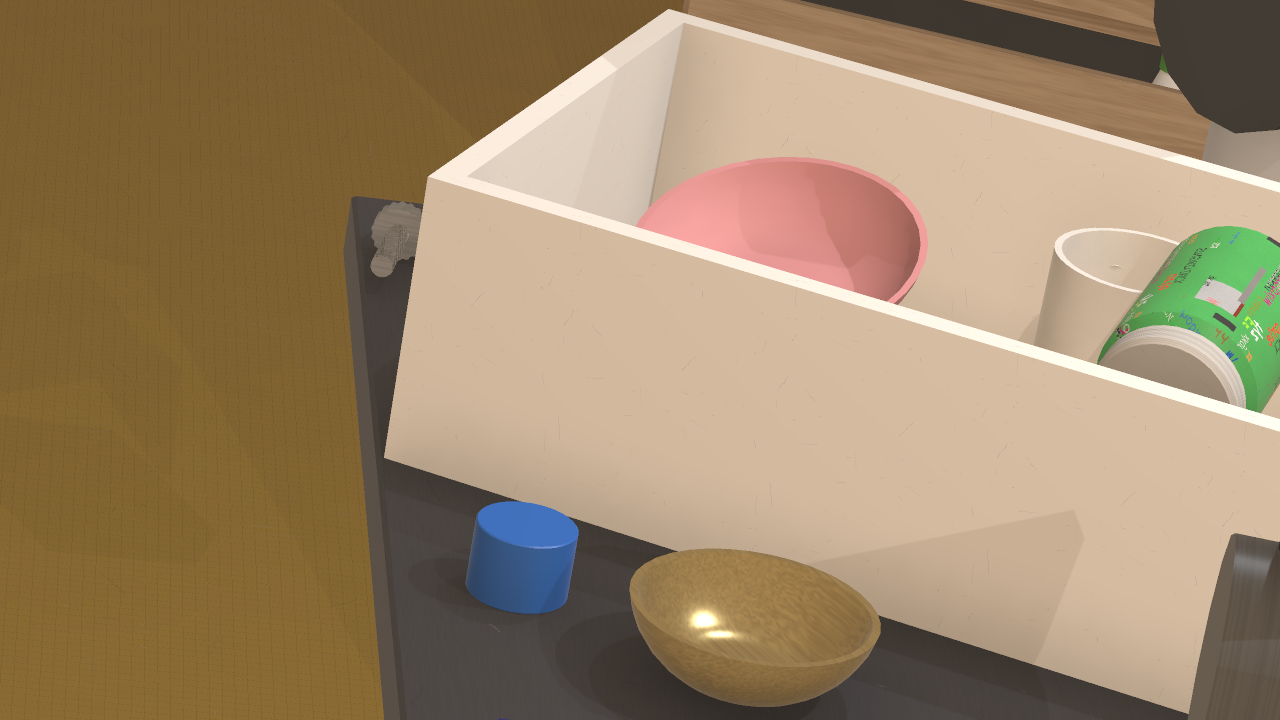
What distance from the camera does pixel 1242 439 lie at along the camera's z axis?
1.727 m

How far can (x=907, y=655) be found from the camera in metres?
1.777

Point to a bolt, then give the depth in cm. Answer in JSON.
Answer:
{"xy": [394, 236], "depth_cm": 203.1}

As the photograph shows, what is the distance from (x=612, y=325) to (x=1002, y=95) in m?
1.975

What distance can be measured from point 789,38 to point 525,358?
6.478 feet

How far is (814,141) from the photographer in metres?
2.026

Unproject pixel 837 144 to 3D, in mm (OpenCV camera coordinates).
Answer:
(84, -92, 2023)

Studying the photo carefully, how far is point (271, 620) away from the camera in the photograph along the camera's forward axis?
131.15 inches

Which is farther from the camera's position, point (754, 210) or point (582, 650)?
point (754, 210)

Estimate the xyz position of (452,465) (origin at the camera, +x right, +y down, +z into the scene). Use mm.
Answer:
(-73, 41, 1852)

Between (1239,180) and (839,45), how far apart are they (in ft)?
5.960

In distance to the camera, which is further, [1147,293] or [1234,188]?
[1234,188]

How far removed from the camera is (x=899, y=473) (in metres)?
1.782

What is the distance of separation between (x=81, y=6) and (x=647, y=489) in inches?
105.36

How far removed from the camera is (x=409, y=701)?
5.504 ft

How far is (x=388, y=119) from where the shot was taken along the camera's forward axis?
4.280 m

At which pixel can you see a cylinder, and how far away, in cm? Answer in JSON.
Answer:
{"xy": [521, 557], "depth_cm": 174.6}

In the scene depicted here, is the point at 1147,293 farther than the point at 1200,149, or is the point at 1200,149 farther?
the point at 1200,149

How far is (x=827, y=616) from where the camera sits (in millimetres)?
1754
